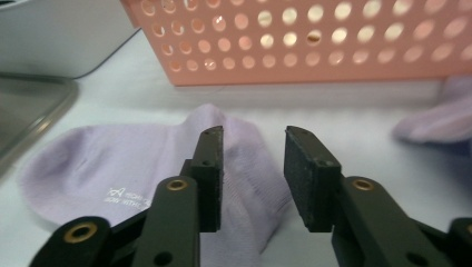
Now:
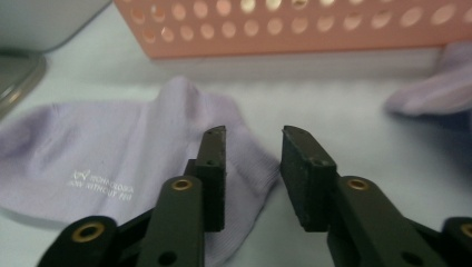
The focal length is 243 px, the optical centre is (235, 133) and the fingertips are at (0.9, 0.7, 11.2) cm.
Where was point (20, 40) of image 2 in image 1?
[54, 67]
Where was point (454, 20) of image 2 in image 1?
[453, 57]
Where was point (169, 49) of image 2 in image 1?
[193, 78]
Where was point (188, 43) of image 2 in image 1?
[211, 73]
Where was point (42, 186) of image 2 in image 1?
[81, 201]
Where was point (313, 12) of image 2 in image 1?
[325, 48]
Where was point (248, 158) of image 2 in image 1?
[266, 180]
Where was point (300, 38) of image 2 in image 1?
[313, 70]
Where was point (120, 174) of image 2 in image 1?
[152, 191]
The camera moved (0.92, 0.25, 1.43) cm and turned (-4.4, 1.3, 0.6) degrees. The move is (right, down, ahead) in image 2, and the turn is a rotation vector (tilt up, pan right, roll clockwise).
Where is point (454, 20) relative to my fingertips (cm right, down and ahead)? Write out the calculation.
In image 1: (453, 57)
Lens distortion: small
Corrected for the turn = (453, 57) rotated by (4.4, -1.3, -0.6) degrees = (448, 35)
Disparity in y = 35 − 20 = 15 px
Pixels from centre = 35 − 133 = -98 px
Depth = (focal length × move down − pixels from centre × move ahead) / disparity = (243 × 0.25 − (-98) × 1.43) / 15 = (60.75 − (-140.14)) / 15 = 200.89 / 15 = 13.4 cm
Right of the camera = (x − centre x) × depth / focal length = (454 − 235) × 13.4 / 243 = 12.1 cm
Down from the camera = (y − centre y) × depth / focal length = (20 − 133) × 13.4 / 243 = -6.2 cm
Offset = (right, down, depth) − fingertips = (12.1, -6.2, 13.4) − (0.9, 0.7, 11.2) = (11.2, -6.9, 2.2) cm
Is that point where the fingertips would close? no
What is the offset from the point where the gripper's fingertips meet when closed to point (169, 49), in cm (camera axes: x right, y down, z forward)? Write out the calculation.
In image 1: (193, 78)
Lens distortion: small
Corrected for the turn = (193, 78) rotated by (4.4, -1.3, -0.6) degrees = (186, 58)
Disparity in x = 186 − 169 = 17 px
Pixels from centre = 186 − 235 = -49 px
Depth = (focal length × move right − pixels from centre × move ahead) / disparity = (243 × 0.92 − (-49) × 1.43) / 17 = (223.56 − (-70.07)) / 17 = 293.63 / 17 = 17.3 cm
Right of the camera = (x − centre x) × depth / focal length = (169 − 235) × 17.3 / 243 = -4.7 cm
Down from the camera = (y − centre y) × depth / focal length = (49 − 133) × 17.3 / 243 = -6.0 cm
Offset = (right, down, depth) − fingertips = (-4.7, -6.0, 17.3) − (0.9, 0.7, 11.2) = (-5.6, -6.7, 6.1) cm
Is that point where the fingertips would close? no
